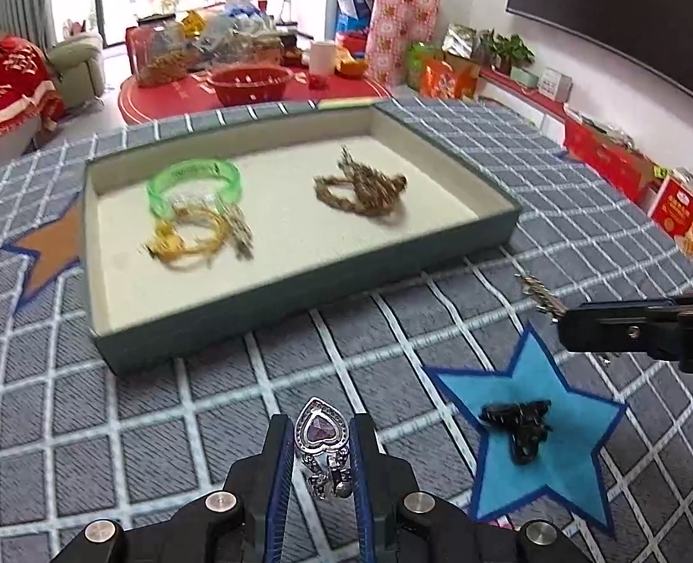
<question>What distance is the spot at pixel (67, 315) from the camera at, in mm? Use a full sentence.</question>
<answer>The spot at pixel (67, 315) lies at roughly 201 millimeters from the camera.</answer>
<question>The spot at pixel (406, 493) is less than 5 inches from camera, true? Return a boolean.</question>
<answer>True</answer>
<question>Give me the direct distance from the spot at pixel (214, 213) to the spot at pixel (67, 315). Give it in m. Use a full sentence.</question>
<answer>Measured point to point, the spot at pixel (214, 213) and the spot at pixel (67, 315) are 0.121 meters apart.</answer>
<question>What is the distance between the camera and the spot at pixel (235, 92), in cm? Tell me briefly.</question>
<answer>The depth of the spot at pixel (235, 92) is 69.4 centimeters.</answer>
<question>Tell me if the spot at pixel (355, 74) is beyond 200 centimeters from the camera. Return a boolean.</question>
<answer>False</answer>
